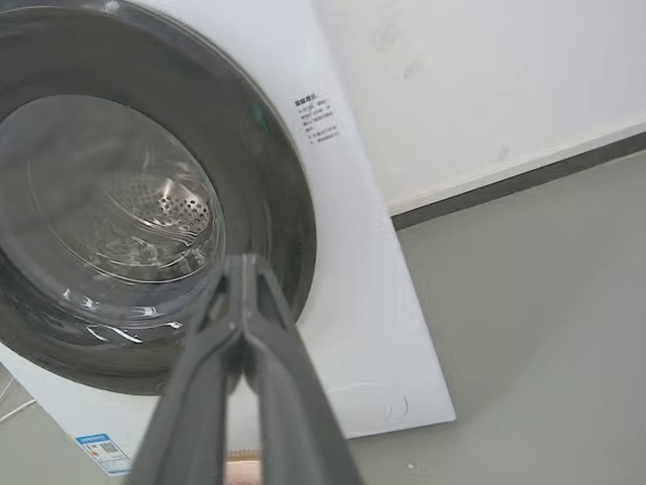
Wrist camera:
1. How far are the white wall near x=504, y=54 and the surface at x=3, y=258 from each other? Reply in plain English.
Roughly 990 millimeters.
2. Check whether the surface at x=3, y=258 lies at a greater depth than the white wall near x=504, y=54.
No
3. Is the dark skirting strip near x=547, y=172 or is the surface at x=92, y=265 the farther one from the camera? Reply in plain English.
It would be the dark skirting strip near x=547, y=172.
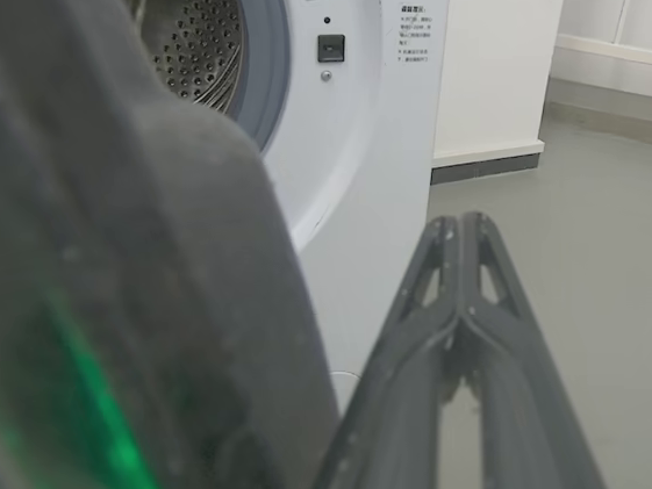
4. How far are the surface at x=492, y=117 and the surface at x=593, y=289 from each other? Reply in plain English.
Roughly 479 millimeters.
5. Check whether the surface at x=614, y=94 lies at a greater depth than the surface at x=478, y=187.
Yes
6. Is the surface at x=496, y=18 or is the surface at x=593, y=289 the farther one from the camera? Reply in plain English.
It would be the surface at x=496, y=18.
